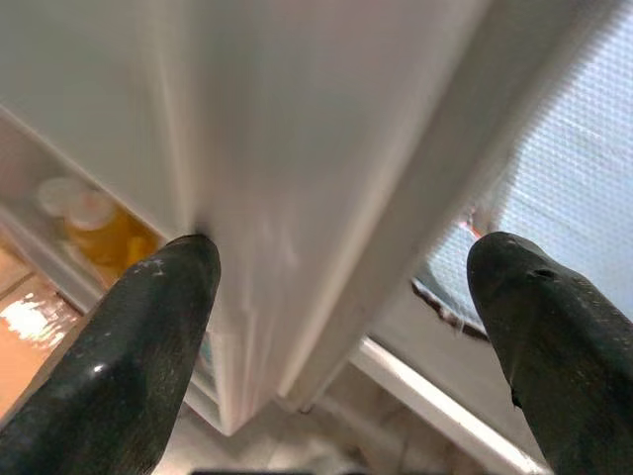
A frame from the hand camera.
Q1. Given the shelf @ [47, 245] and the surface at [542, 364], return the one closer to the camera.
A1. The surface at [542, 364] sits closer.

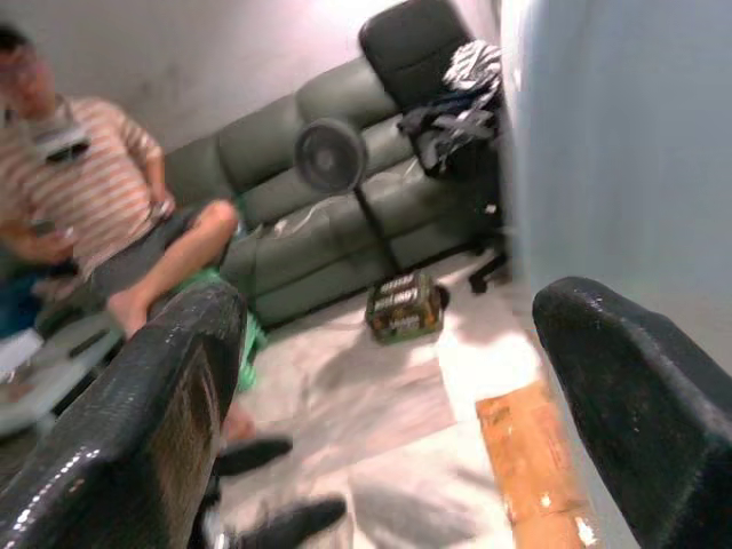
Q2. Given the surface at [702, 503] and the striped shirt @ [92, 195], return the one closer to the camera.
A2. The surface at [702, 503] sits closer.

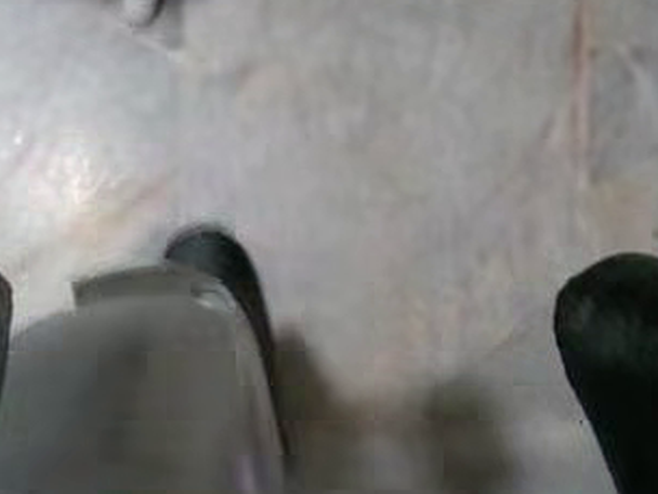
Q3. Given the surface at [652, 421] and the surface at [174, 178], return the one closer to the camera.
A3. The surface at [652, 421] sits closer.

